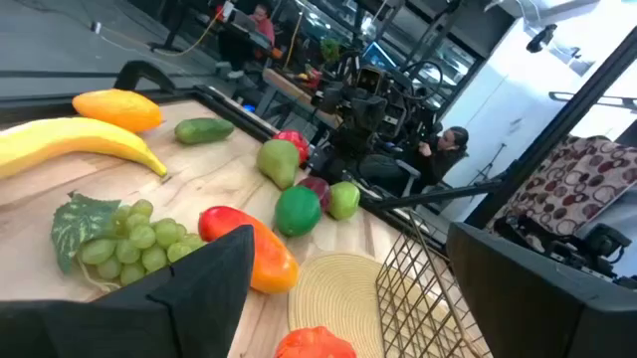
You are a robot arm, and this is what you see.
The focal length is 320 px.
To line the orange fruit at (120, 107) up with the gripper, the robot's other arm would have to move it in this image to the right.
The displacement taking the orange fruit at (120, 107) to the yellow banana at (36, 140), expressed in the camera's left/right, up/down and forward/back, is 0.3 cm to the left, 5.9 cm down and 12.1 cm back.
